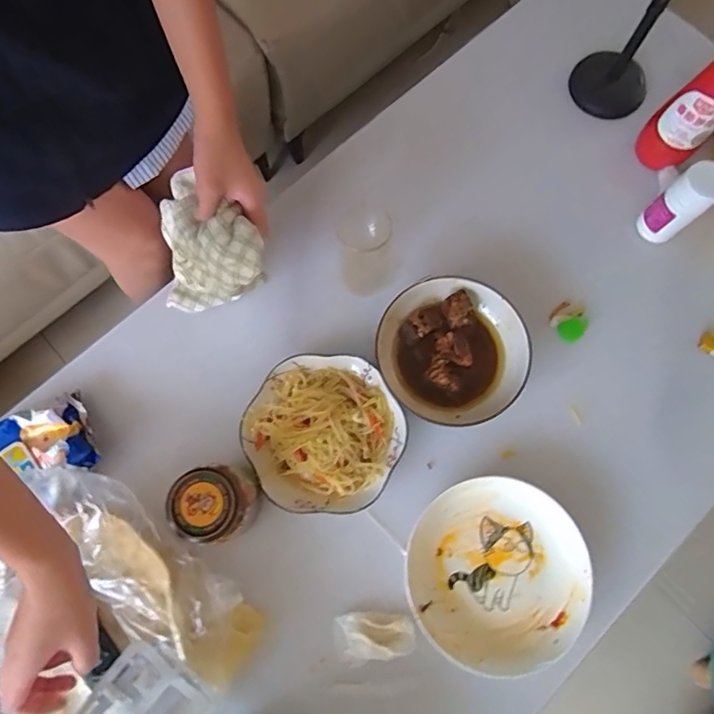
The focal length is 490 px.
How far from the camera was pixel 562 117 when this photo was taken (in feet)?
2.501

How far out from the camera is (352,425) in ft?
1.949

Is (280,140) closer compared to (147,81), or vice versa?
(147,81)

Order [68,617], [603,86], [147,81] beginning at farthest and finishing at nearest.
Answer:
[603,86] → [147,81] → [68,617]

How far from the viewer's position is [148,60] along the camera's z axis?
0.474 meters

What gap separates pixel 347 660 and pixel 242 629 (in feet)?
0.401

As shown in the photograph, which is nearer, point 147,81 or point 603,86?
point 147,81

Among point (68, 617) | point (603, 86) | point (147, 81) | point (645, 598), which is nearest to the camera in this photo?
point (68, 617)

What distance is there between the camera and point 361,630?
0.552m

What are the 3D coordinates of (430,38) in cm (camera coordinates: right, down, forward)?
(19.5, -84.1, 128.6)

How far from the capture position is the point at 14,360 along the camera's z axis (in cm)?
104.0

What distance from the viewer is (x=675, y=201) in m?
0.612

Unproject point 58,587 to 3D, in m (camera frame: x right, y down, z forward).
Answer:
(-0.223, 0.173, 0.365)

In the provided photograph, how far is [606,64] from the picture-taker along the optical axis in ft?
2.403

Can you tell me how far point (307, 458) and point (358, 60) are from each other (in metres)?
0.945

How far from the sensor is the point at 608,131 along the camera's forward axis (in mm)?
723

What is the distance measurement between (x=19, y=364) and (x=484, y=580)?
1021 millimetres

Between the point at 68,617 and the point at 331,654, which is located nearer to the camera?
the point at 68,617

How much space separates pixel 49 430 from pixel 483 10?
4.460 feet

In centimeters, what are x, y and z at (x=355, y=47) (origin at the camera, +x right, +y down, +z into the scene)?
(-0.2, -66.8, 105.4)

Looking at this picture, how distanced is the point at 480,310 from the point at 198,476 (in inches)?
15.40

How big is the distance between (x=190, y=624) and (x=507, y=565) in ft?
1.165

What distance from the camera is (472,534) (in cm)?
58.3
